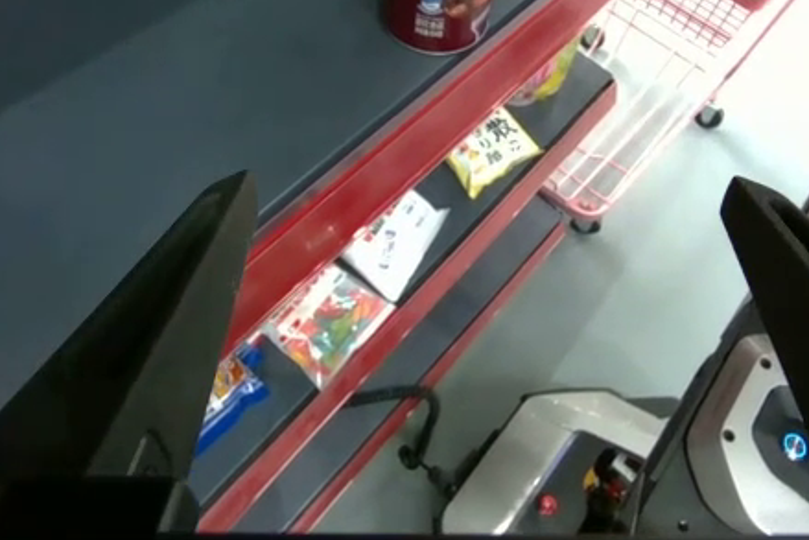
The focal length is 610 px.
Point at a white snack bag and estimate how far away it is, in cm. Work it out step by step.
Location: (386, 249)
Endpoints: (368, 281), (419, 198)
Span in pixels = √((419 - 368)² + (281 - 198)²) = 97 px
True span ≈ 12.3 cm
Distance from the camera = focal length · true span / span in pixels = 610 · 12.3 / 97 = 77.4 cm
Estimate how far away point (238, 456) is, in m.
0.616
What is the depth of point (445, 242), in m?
0.768
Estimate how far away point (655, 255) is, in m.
1.441
